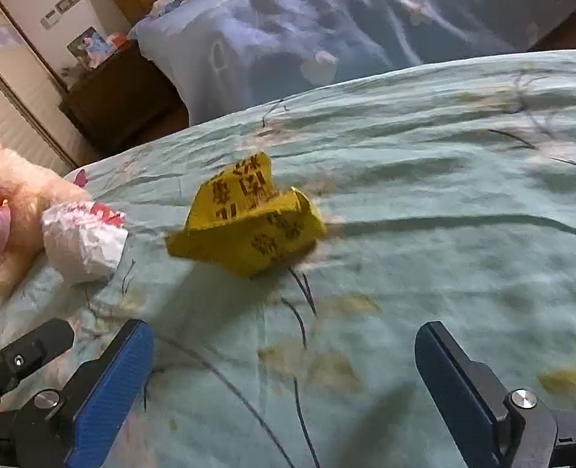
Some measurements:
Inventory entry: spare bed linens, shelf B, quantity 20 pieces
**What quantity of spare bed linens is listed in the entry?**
The entry lists 20 pieces of spare bed linens.

**Of the teal bedspread at x=512, y=231 and the point at x=414, y=100, is the latter farther from the camera?**
yes

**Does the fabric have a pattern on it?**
Yes, it does.

**What depth would a depth sensor at the camera report for the point at x=248, y=24, in millimetres?**
370

**For this image, determine the depth of the point at x=454, y=425. I need it in millimetres.**
81

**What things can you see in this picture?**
A crumpled yellow object, a red and white crumpled item, a patterned pale teal fabric, a bluish-grey covering behind it and black gripper parts.

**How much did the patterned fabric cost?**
I can't tell what the fabric cost from a photo.

